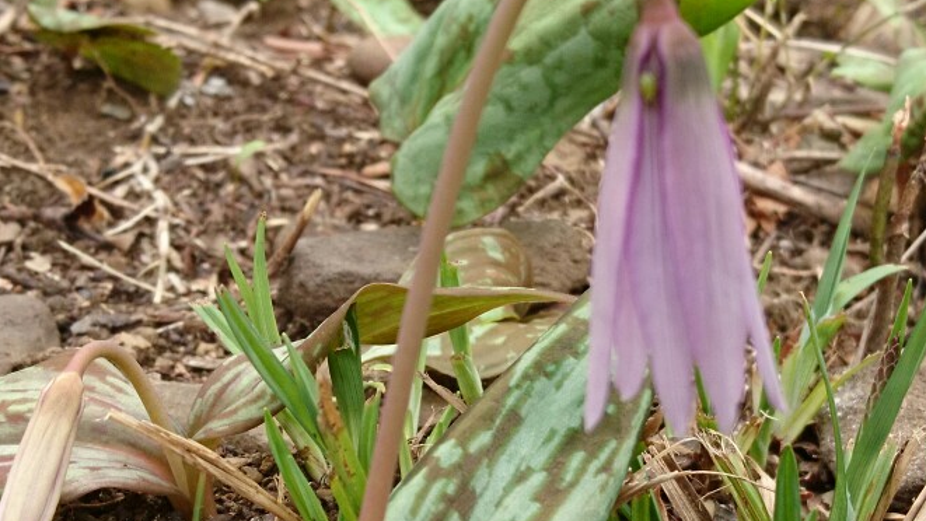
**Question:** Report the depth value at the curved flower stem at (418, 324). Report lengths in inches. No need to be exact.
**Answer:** 10 in

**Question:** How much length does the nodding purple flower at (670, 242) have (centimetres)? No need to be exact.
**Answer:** 5 cm

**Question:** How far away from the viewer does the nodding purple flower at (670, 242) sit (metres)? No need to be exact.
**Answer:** 0.23 m

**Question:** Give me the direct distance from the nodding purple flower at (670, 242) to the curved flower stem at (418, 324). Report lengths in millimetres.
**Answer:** 32 mm

